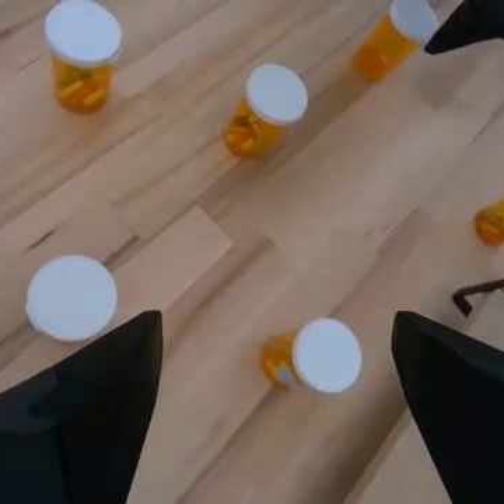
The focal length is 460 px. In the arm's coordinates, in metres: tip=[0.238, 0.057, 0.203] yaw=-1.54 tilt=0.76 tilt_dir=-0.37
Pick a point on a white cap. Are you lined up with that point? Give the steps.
White cap: at (70, 296)
Where the gripper would land if lowered vertically: (146, 387)
Gap right in the image: about -0.053 m
Gap up in the image: about 0.042 m
Image right, in the arm's axes = (cos(yaw), sin(yaw)) = (cos(-1.54), sin(-1.54)) = (0.031, -1.000)
Image up, in the arm's axes = (-sin(yaw), cos(yaw)) = (1.000, 0.031)
Move = gap right * image right + gap up * image up = -0.053 * (0.031, -1.000) + 0.042 * (1.000, 0.031) = (0.040, 0.054) m
New position = tip + move = (0.238, 0.057) + (0.040, 0.054) = (0.278, 0.111) m
Length of the move = sqrt(0.040^2 + 0.054^2) = 0.067 m
Lined up (within 0.02 m)? 0.067 >= 0.02, so no
